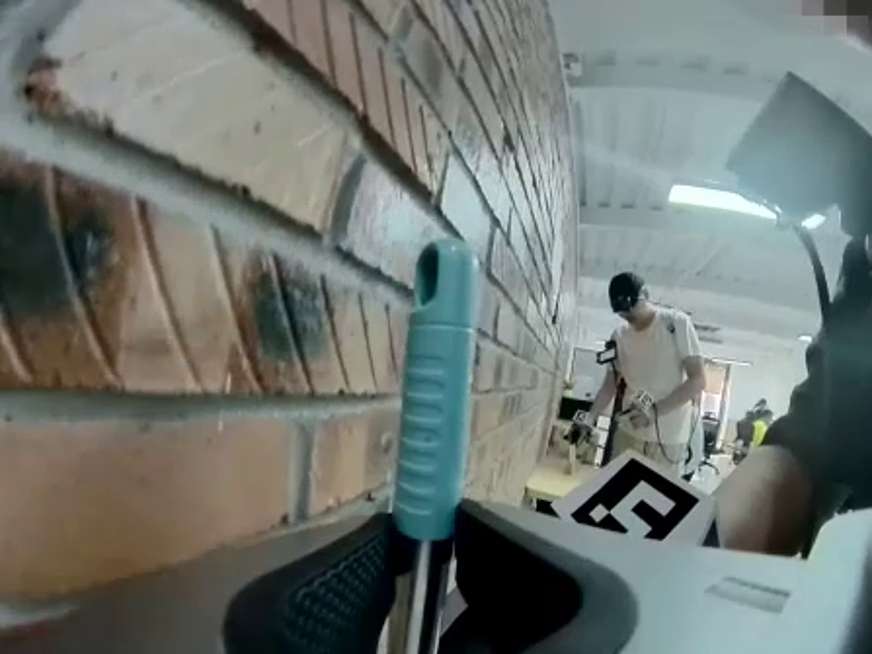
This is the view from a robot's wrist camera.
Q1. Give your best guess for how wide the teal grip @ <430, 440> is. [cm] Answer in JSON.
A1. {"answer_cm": 2.1}

